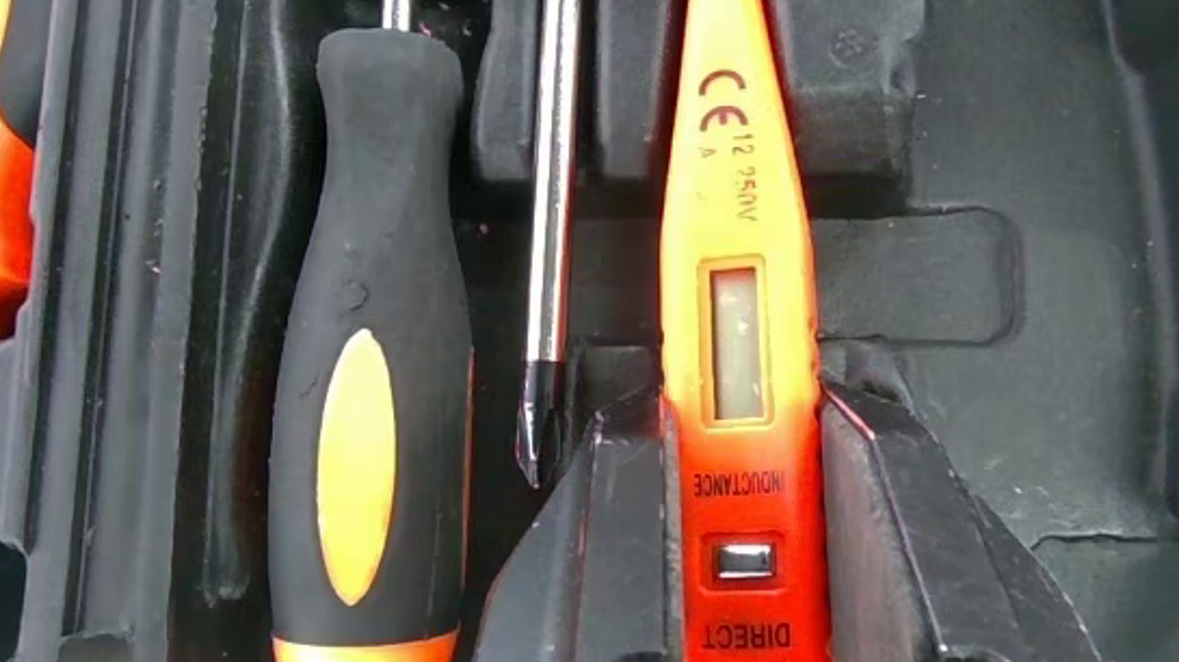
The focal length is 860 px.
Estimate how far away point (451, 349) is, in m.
0.10
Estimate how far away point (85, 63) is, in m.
0.10
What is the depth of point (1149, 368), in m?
0.11
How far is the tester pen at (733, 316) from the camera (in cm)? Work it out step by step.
Physical span ≈ 1.7 cm
Edge pixels: (662, 320), (813, 312)
Apparent span = √((813 − 662)² + (320 − 312)²) = 151 px
Distance = focal length × physical span ÷ apparent span = 860 × 1.7 ÷ 151 = 9.7 cm
